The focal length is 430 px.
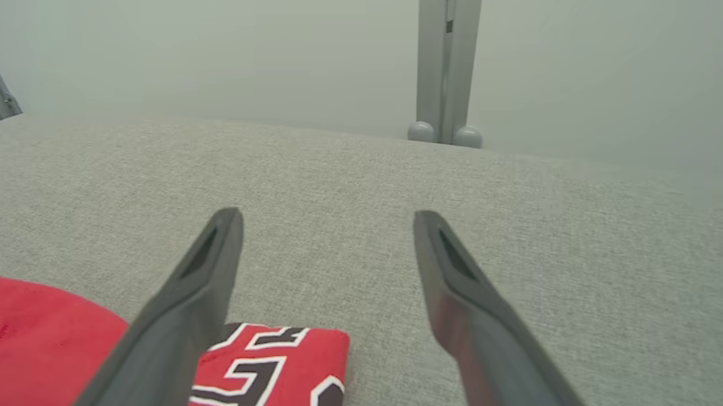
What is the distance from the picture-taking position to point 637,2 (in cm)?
50.7

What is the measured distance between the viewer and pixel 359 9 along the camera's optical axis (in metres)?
0.60

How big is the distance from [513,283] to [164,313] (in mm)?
216

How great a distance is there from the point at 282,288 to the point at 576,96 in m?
0.50

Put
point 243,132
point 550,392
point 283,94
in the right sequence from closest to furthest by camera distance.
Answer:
1. point 550,392
2. point 243,132
3. point 283,94

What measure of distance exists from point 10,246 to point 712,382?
426 mm

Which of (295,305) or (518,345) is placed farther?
(295,305)

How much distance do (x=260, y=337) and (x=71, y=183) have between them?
10.85 inches

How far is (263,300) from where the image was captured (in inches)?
9.75

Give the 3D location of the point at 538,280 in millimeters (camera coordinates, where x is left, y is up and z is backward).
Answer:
(-96, -42, -255)

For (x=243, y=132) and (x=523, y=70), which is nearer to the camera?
(x=243, y=132)

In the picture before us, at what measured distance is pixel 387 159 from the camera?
377 mm

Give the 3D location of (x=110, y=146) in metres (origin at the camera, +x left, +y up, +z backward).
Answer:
(0.264, 0.060, -0.427)

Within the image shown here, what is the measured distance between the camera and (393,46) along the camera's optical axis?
61.9 centimetres

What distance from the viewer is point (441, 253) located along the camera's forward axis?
95 millimetres

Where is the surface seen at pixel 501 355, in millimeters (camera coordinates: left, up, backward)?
(-22, -24, -74)

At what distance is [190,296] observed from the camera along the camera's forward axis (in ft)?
0.26

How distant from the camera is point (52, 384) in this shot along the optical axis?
0.17m

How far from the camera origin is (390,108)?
0.68 meters

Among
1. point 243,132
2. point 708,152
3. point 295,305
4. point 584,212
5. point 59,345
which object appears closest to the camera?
point 59,345

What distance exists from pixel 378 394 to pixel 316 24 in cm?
56.1

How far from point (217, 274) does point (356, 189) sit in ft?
0.84

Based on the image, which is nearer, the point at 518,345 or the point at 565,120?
the point at 518,345
